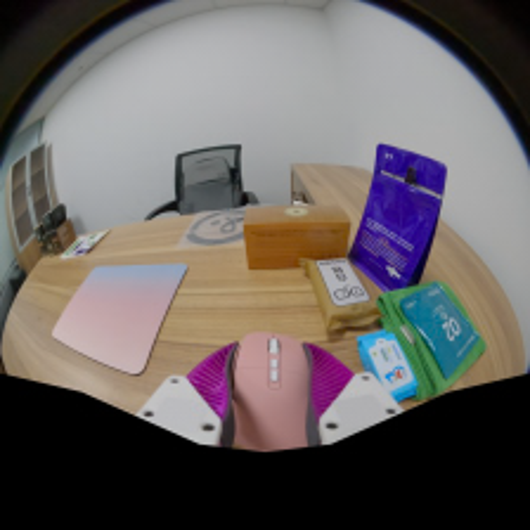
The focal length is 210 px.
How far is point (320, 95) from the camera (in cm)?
110.4
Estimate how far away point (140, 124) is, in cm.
116.8
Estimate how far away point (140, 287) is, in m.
0.29
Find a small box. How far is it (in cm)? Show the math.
Pixel: (275, 235)
Edges: (244, 237), (346, 237)
Apparent size = 346 - 244 = 102 px
True size ≈ 14.7 cm
Depth = focal length · true size / apparent size = 210 · 14.7 / 102 = 30.3 cm
